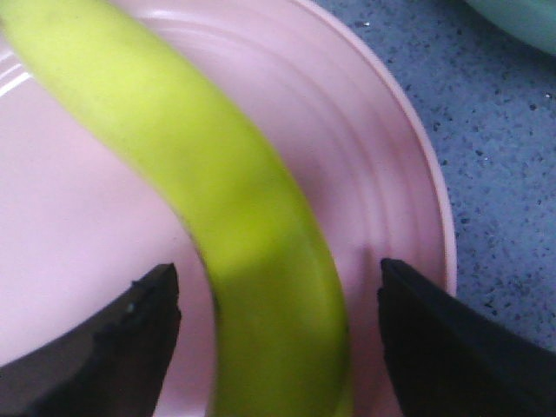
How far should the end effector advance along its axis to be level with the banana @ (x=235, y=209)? To be level with the banana @ (x=235, y=209), the gripper must still advance 2.5 centimetres.
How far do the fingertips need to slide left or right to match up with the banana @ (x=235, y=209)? Lining my fingers up with the banana @ (x=235, y=209) takes a sideways move of 1.3 centimetres left.
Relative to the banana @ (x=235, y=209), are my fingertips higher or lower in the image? The fingertips are lower in the image.
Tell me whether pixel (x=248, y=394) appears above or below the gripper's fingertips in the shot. Pixel (x=248, y=394) appears below the gripper's fingertips in the shot.
